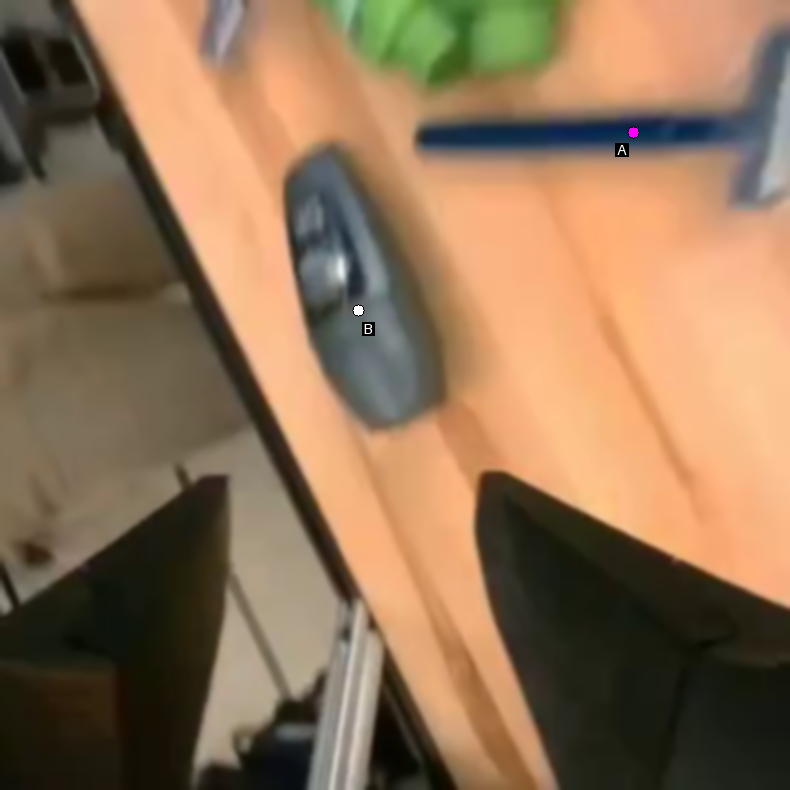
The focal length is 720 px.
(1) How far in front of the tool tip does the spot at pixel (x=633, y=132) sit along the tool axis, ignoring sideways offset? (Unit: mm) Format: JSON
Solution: {"answer_mm": 111}
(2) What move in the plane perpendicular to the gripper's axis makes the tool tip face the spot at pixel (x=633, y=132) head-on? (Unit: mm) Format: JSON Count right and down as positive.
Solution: {"right_mm": 80, "down_mm": -54}
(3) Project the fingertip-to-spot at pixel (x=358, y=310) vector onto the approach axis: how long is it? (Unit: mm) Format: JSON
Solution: {"answer_mm": 152}
